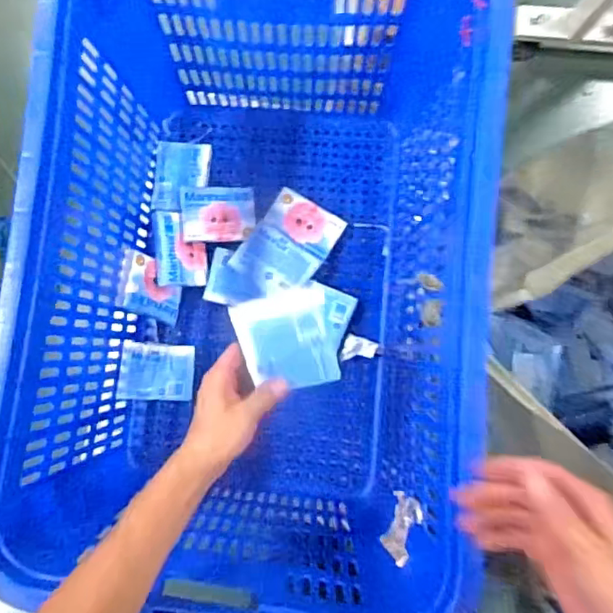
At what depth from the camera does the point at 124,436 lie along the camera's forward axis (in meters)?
0.922

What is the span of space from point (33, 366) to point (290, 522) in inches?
16.42

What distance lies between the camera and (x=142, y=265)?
2.851 ft

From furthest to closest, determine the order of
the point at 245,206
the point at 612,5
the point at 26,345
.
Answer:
the point at 612,5, the point at 245,206, the point at 26,345

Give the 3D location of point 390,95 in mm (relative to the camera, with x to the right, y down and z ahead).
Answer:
(133, -341, 907)

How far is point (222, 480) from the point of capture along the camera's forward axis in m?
0.903

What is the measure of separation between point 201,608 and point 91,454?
1.123 feet

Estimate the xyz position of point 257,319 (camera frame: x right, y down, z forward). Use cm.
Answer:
(-4.8, 1.2, 53.0)

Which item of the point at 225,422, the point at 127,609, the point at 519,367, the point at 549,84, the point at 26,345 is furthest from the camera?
the point at 549,84

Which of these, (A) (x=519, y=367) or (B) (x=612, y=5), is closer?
(A) (x=519, y=367)

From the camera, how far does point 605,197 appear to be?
0.761 m

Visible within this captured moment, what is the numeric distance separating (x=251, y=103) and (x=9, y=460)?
67.7 cm

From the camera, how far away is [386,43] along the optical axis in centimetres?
77.2

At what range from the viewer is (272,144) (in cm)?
99.3

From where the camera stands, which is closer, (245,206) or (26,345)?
(26,345)

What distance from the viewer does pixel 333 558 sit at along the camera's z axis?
27.61 inches

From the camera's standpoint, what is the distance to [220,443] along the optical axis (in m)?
0.536

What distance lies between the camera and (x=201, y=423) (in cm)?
55.1

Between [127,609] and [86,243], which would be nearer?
[127,609]

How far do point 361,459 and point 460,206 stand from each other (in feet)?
1.572

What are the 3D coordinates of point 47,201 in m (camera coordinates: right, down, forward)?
(-0.292, -0.119, 0.604)

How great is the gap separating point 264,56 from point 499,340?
0.541m

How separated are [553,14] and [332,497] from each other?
1491 mm
